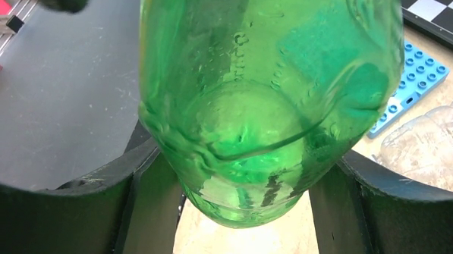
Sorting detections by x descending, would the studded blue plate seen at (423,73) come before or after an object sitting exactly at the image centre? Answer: before
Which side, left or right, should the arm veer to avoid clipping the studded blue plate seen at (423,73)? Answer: left
